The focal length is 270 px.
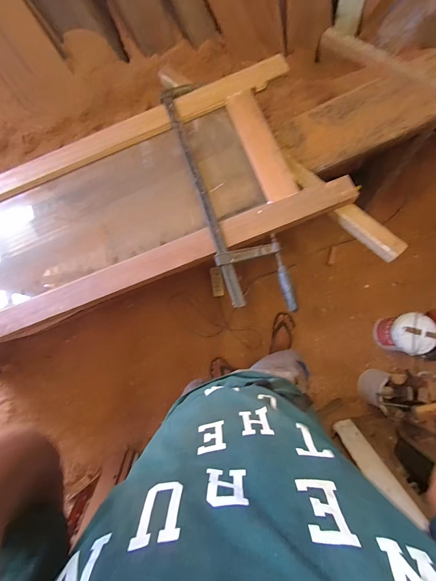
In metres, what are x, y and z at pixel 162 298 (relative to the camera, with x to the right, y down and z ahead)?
(-0.314, 0.047, 1.557)

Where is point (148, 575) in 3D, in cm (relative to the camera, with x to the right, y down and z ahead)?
(-4.7, 19.5, 18.8)

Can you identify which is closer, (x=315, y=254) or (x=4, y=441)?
(x=4, y=441)

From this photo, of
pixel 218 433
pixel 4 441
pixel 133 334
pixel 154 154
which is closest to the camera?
pixel 4 441

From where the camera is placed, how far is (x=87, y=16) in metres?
1.007

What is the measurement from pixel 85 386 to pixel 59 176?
1119 millimetres

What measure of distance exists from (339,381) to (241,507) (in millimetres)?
1354

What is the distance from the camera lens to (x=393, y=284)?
146.0 centimetres

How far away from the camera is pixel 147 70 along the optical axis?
42.15 inches

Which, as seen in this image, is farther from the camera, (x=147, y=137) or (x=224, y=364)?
(x=224, y=364)

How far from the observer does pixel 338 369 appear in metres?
1.415

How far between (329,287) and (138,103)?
4.003 feet

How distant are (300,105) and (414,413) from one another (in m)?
1.304

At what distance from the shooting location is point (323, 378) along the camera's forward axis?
1409mm

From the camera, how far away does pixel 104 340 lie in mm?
1542

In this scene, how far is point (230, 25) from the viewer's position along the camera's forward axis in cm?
104.1

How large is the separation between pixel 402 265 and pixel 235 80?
1.273 m

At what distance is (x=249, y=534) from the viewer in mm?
208

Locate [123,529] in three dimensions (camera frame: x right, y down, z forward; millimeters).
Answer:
(-78, 198, 227)

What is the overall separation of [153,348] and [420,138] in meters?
1.436

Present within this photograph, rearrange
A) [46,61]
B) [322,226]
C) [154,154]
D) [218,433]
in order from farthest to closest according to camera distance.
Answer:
[322,226] → [46,61] → [154,154] → [218,433]

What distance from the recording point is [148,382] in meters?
1.496

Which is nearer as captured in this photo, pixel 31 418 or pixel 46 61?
pixel 46 61
